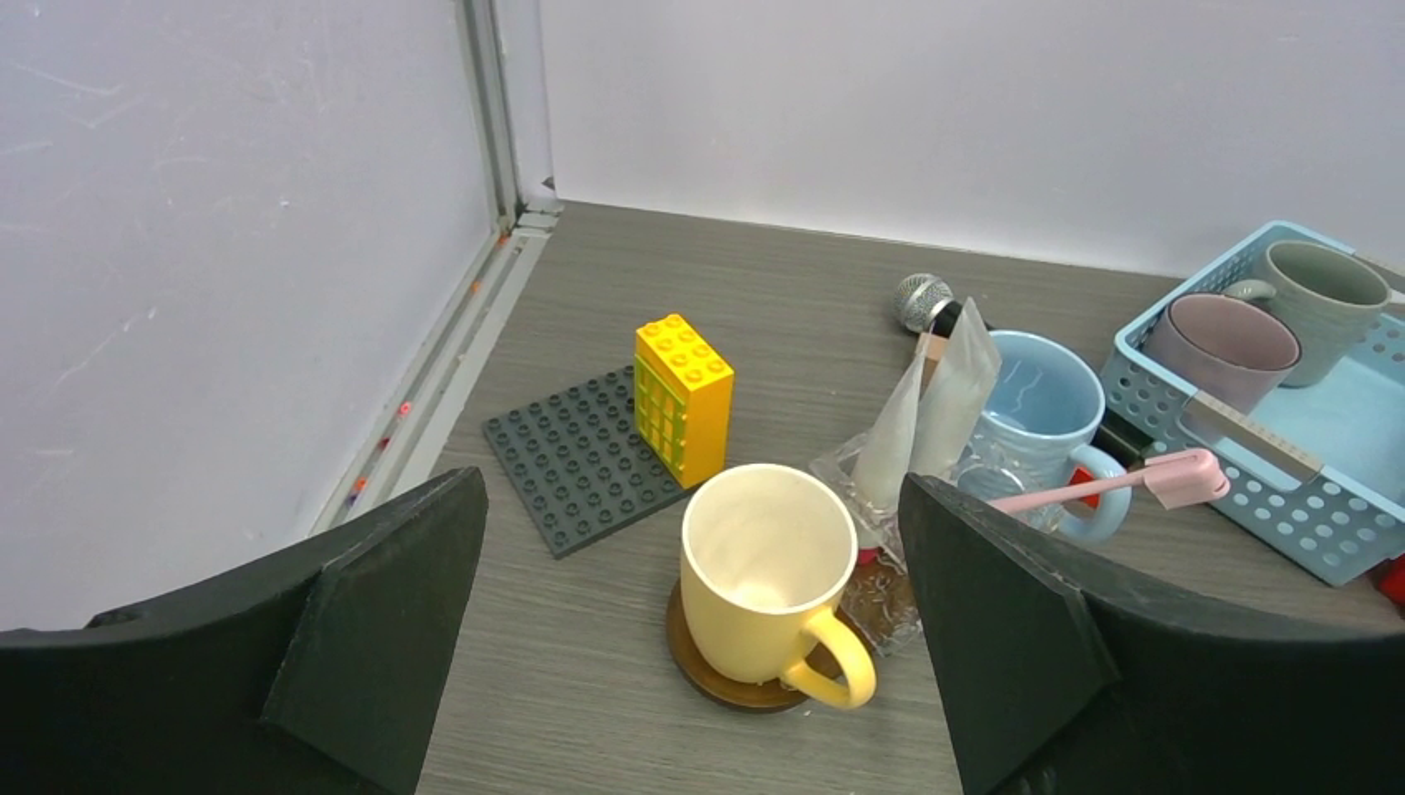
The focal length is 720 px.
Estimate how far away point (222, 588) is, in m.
0.085
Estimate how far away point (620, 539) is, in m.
0.469
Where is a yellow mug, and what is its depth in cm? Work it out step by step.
Pixel: (767, 525)
Edge pixels: (755, 464), (785, 683)
Apparent size = sqrt((785 - 755)**2 + (683 - 464)**2) = 221 px
Physical size ~ 11.2 cm
Distance from the camera = focal length * physical size / apparent size = 720 * 11.2 / 221 = 36.5 cm
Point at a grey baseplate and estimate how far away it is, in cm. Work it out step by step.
Pixel: (592, 481)
Edge pixels: (518, 491), (640, 439)
Apparent size = sqrt((640 - 518)**2 + (491 - 439)**2) = 133 px
Physical size ~ 9.1 cm
Distance from the camera = focal length * physical size / apparent size = 720 * 9.1 / 133 = 49.3 cm
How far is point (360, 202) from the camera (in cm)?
52.2
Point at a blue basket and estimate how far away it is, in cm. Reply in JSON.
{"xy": [1309, 484], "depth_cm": 44.5}
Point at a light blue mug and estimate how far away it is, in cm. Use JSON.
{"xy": [1041, 414], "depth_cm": 47.8}
